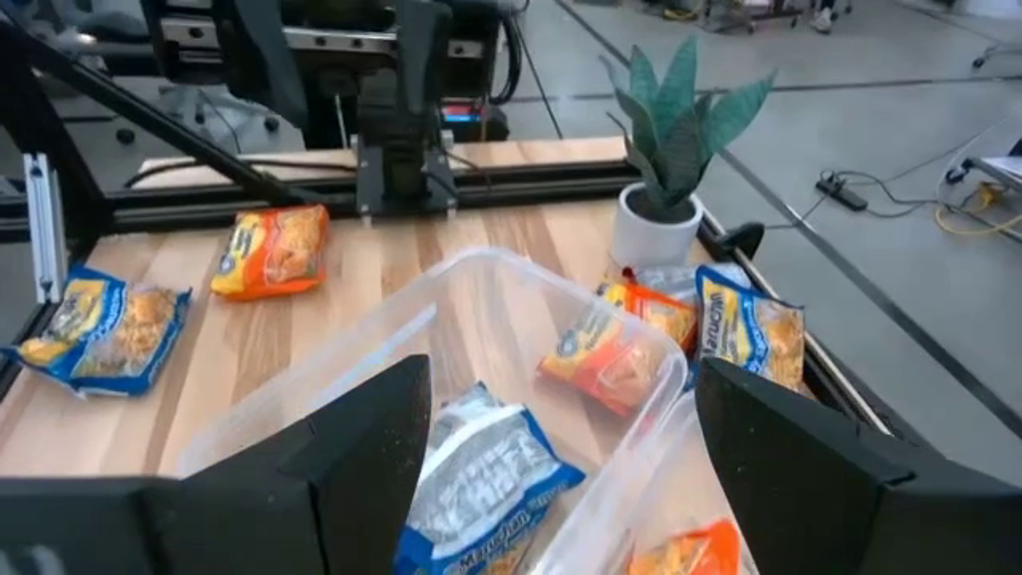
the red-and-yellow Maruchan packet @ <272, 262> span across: 10.2 cm
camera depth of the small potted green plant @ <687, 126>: 49.0 cm
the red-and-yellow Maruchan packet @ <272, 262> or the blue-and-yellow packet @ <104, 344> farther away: the red-and-yellow Maruchan packet
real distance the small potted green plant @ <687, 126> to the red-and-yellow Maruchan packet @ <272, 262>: 44.1 cm
